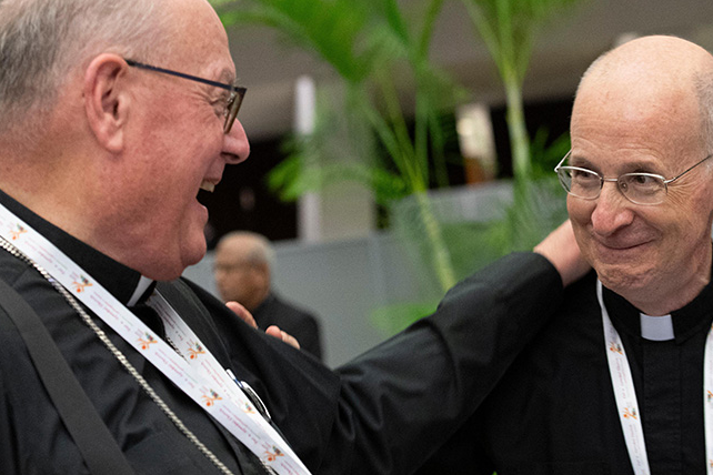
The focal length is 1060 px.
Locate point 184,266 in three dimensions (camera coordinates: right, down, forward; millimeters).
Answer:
(-238, 41, 1479)

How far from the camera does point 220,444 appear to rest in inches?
52.9

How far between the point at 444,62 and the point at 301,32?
5.07m

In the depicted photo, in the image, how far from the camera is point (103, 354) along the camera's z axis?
1315mm

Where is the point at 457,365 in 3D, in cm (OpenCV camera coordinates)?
(16, 21, 173)

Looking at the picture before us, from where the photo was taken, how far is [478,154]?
14.9 meters

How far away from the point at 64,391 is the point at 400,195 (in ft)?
17.0

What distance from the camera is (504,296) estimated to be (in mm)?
1778

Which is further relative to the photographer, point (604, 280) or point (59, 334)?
point (604, 280)

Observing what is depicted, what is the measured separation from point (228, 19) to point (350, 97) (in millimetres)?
931

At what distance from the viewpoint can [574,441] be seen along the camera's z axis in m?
1.73

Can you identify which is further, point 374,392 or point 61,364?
point 374,392

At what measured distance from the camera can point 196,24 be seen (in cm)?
139

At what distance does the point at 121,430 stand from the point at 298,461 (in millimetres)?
273

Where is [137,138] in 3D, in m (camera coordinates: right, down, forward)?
(-0.27, -0.12, 1.32)

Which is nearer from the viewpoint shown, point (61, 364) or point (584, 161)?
point (61, 364)

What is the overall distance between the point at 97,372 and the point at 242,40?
9106 millimetres

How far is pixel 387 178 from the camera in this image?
6.28 meters

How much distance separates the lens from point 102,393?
1266mm

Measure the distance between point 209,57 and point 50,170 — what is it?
251mm

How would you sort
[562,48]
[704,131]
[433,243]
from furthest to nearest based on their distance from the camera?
[562,48]
[433,243]
[704,131]

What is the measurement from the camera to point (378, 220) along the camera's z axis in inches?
428

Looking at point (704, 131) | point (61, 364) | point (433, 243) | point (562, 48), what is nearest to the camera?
point (61, 364)
